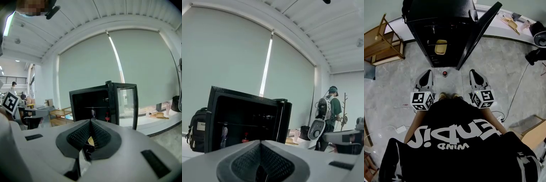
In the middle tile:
Prompt: Tell me how far into the scene the black backpack seen at (197, 130) sits, measured from the camera.
[A] 461 mm
[B] 230 mm
Response: A

Prompt: Tell me how far into the scene the spot at (234, 46) sits, measured from the camera.
[A] 1001 mm
[B] 687 mm
Response: A

Prompt: Tell me how far into the scene the spot at (249, 80) sits, measured from the camera.
[A] 1116 mm
[B] 2030 mm
[C] 3692 mm
Response: A

Prompt: Tell me how far into the scene the red label seen at (245, 138) sits, measured from the camera.
[A] 274 mm
[B] 534 mm
Response: B

Prompt: Tell me how far into the scene the spot at (245, 38) sits, measured from the camera.
[A] 497 mm
[B] 747 mm
[C] 1125 mm
[D] 330 mm
Response: C

Prompt: Tell me how far into the scene the spot at (298, 37) sits, measured from the camera.
[A] 1754 mm
[B] 1063 mm
[C] 390 mm
[D] 644 mm
Response: A

Prompt: Of the two, the spot at (271, 36) and the spot at (241, 43), which is closest to the camera?
[A] the spot at (271, 36)
[B] the spot at (241, 43)
Response: B

